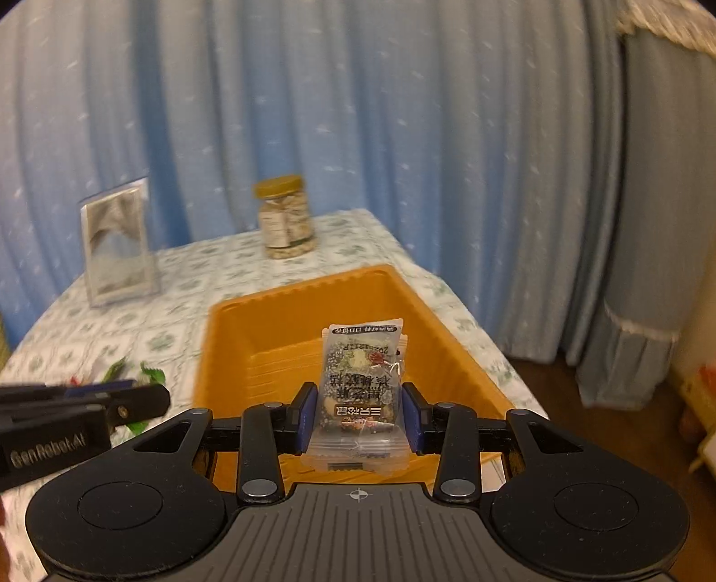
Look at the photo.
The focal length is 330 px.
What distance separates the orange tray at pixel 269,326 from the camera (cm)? Around 37.5 cm
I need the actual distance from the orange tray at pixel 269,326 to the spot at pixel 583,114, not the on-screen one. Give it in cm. Around 111.3 cm
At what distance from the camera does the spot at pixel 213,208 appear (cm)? Around 77.7 cm
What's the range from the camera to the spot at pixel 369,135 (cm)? Around 82.2 cm
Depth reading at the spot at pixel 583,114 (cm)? Around 80.3 cm
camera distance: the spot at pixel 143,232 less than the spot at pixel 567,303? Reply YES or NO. YES
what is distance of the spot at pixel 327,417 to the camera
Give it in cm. Around 12.7 cm
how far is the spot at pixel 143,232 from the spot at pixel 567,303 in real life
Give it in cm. Around 136.0 cm
